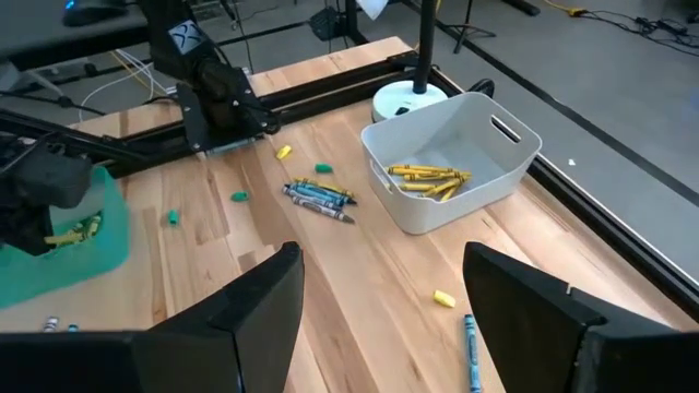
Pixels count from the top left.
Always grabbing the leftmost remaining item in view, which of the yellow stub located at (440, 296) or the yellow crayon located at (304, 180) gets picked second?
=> The yellow stub.
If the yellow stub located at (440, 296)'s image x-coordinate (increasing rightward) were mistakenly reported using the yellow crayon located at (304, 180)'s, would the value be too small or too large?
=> Too small.
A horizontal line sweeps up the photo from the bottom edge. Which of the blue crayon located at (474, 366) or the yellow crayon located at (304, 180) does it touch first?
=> The blue crayon.
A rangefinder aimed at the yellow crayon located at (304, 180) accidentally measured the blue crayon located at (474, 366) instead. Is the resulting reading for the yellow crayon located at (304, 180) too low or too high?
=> Too low.
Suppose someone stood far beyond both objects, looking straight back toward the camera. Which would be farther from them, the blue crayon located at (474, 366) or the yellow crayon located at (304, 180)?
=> The blue crayon.
